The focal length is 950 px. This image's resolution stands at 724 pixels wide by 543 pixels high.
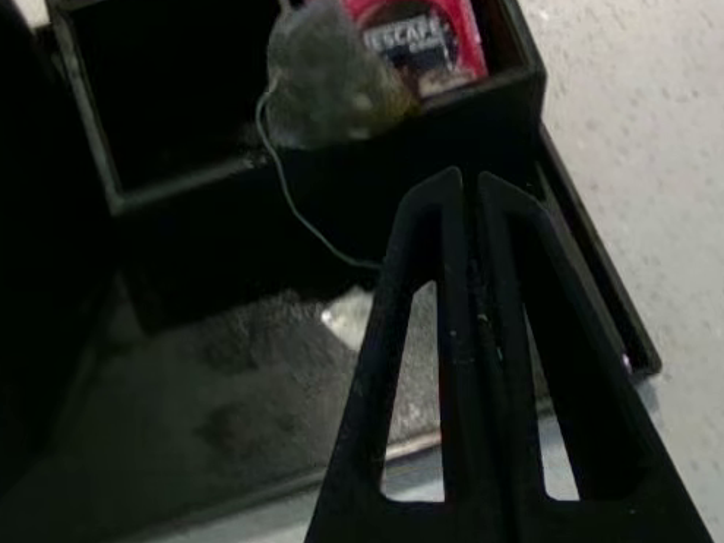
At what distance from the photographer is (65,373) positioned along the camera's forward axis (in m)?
0.363

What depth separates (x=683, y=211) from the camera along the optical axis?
38.9 centimetres

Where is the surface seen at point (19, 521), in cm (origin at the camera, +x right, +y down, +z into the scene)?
(-12.0, 8.7, 33.9)

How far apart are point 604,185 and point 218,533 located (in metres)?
0.206

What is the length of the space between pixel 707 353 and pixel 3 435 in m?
0.263

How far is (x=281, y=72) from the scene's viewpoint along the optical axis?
0.310 meters

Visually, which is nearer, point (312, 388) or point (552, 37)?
point (312, 388)

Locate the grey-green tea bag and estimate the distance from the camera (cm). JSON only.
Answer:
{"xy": [325, 82], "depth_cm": 31.0}

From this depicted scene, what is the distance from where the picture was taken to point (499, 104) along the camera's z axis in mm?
351

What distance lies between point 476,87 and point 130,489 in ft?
0.619

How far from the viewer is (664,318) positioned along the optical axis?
36.7 cm

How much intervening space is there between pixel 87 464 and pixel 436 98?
7.13 inches

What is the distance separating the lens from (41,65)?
33.2 cm

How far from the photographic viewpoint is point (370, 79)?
1.048 ft

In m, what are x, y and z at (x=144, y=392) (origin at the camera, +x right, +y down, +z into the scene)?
(-0.081, 0.045, 0.357)

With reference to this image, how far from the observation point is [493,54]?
0.372 m
